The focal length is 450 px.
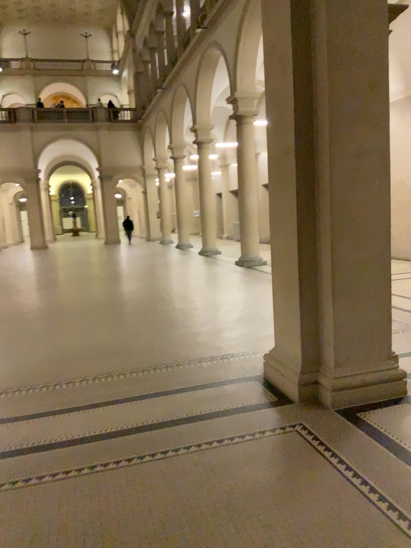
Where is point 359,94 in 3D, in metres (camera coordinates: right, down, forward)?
(1.19, -1.33, 3.49)

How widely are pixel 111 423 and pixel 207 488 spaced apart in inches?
46.8

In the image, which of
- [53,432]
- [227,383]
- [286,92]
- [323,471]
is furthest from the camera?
[227,383]

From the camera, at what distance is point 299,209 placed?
3.76 metres

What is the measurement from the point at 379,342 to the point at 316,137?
1759mm

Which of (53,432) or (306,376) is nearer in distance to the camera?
(53,432)

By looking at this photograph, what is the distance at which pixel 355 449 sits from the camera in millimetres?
2977

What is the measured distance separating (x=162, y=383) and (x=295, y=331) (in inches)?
54.1

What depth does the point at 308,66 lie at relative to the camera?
3.56 meters

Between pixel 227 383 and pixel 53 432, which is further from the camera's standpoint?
pixel 227 383

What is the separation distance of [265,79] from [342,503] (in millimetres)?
3163

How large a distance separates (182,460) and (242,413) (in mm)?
794

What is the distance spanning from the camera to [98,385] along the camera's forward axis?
4.38 meters

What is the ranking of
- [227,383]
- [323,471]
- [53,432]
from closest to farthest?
[323,471]
[53,432]
[227,383]

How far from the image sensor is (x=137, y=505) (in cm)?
254

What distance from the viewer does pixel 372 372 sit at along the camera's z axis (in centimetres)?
374

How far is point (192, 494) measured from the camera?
2.60 m

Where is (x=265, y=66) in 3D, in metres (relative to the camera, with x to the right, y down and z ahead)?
(0.50, -1.67, 3.76)

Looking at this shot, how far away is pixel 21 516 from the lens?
2.48 meters

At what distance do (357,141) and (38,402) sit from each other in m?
3.48

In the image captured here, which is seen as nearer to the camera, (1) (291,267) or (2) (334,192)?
(2) (334,192)

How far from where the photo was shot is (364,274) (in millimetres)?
3678

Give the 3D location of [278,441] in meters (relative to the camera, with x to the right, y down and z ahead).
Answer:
(0.51, 1.20, 3.15)
